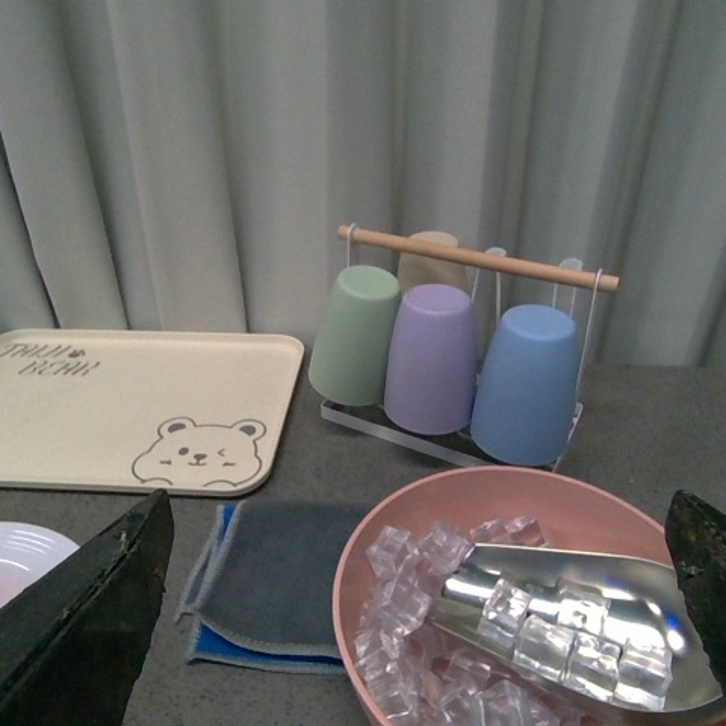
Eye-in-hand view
How far must I translate sideways so my jaws align with the pink bowl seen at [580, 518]? 0.131 m to the right, approximately.
If the gripper moves 0.24 m in the direction it points, is it still short of the scoop, or not? no
Determine if the scoop is positioned left of the end effector. no
In image space from the wrist cam, does the gripper go up or down toward the pink bowl? Looks like down.
How far vertically does the scoop sit from the gripper's forward line, in the gripper's own frame? Approximately 0.181 m down.
